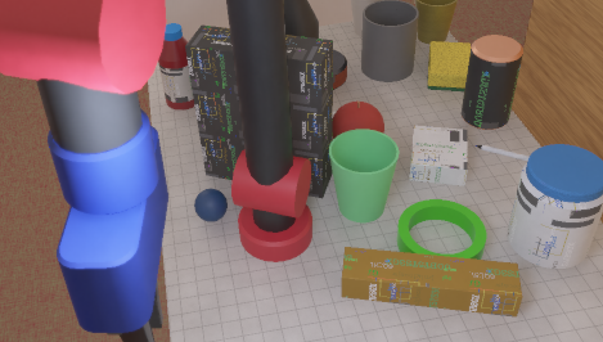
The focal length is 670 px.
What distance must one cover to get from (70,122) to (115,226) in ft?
0.230

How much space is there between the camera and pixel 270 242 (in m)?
0.795

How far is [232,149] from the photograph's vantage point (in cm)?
88.4

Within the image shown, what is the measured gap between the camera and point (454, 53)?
108.6 cm

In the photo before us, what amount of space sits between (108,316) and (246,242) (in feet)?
1.393

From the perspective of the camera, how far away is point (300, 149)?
848 mm

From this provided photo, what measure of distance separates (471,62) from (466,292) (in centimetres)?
34.5

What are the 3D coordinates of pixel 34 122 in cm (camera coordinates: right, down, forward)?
(-103.7, -18.5, 250.4)

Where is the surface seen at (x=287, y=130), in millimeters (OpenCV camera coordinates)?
(-15, -43, 712)

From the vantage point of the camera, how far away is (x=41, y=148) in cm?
238.9

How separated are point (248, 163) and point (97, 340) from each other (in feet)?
4.082

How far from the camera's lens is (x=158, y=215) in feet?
1.466

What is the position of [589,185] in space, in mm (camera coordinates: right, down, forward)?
(295, 14, 732)

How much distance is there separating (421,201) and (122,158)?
0.547m

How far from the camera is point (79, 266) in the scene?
36.3cm

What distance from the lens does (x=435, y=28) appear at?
1.136 metres

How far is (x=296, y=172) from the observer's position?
75.0 centimetres
